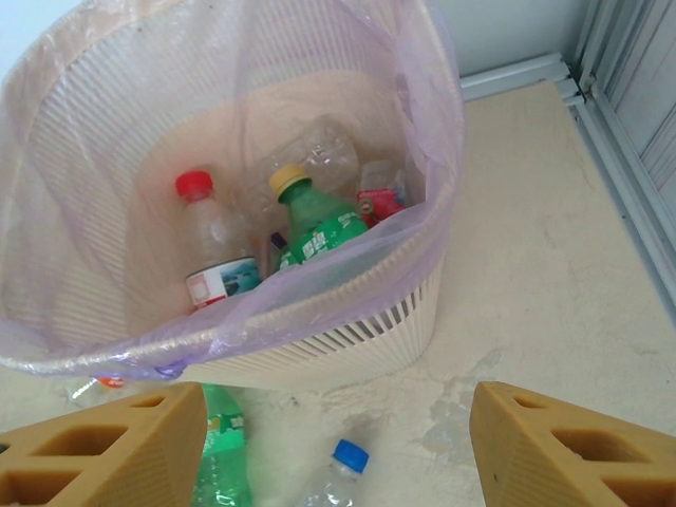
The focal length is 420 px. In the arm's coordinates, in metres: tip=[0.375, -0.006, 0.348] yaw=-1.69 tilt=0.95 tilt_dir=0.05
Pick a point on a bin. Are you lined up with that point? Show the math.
Bin: pixel (349, 338)
Spot straight below the gripper: (423, 444)
Offset right in the picture ~ -0.022 m
Offset up in the picture ~ 0.045 m
Picture right, in the arm's axes = (cos(yaw), sin(yaw)) = (cos(-1.69), sin(-1.69)) = (-0.119, -0.993)
Picture up, in the arm's axes = (-sin(yaw), cos(yaw)) = (0.993, -0.119)
Move = offset right * picture right + offset up * picture up = -0.022 * (-0.119, -0.993) + 0.045 * (0.993, -0.119) = (0.047, 0.016) m
New position = tip + move = (0.375, -0.006) + (0.047, 0.016) = (0.422, 0.010) m
Distance to move = sqrt(0.047**2 + 0.016**2) = 0.050 m
Lined up (within 0.02 m)? 0.050 >= 0.02, so no
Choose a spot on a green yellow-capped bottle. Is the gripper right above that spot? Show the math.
Green yellow-capped bottle: pixel (318, 226)
Spot straight below the gripper: (423, 444)
Offset right in the picture ~ -0.053 m
Offset up in the picture ~ 0.139 m
Picture right, in the arm's axes = (cos(yaw), sin(yaw)) = (cos(-1.69), sin(-1.69)) = (-0.119, -0.993)
Picture up, in the arm's axes = (-sin(yaw), cos(yaw)) = (0.993, -0.119)
Move = offset right * picture right + offset up * picture up = -0.053 * (-0.119, -0.993) + 0.139 * (0.993, -0.119) = (0.144, 0.036) m
New position = tip + move = (0.375, -0.006) + (0.144, 0.036) = (0.519, 0.030) m
Distance to move = sqrt(0.144**2 + 0.036**2) = 0.148 m
Lined up (within 0.02 m)? 0.148 >= 0.02, so no
